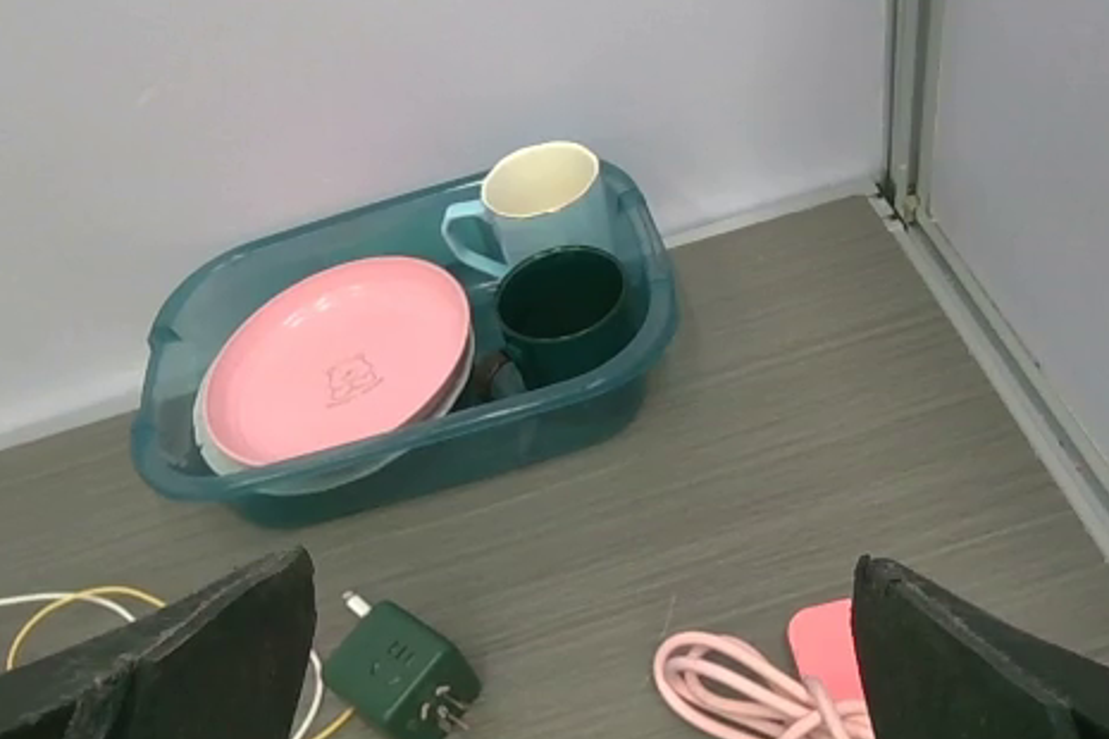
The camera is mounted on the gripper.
1. 31 mm: is the dark green adapter at (394, 668) wider than that? Return a boolean.
True
2. What's your best estimate of how long the dark green adapter at (394, 668) is?
82 mm.
3. Which sits further from the lens, the pink plate at (354, 351) or the dark green adapter at (394, 668)?
The pink plate.
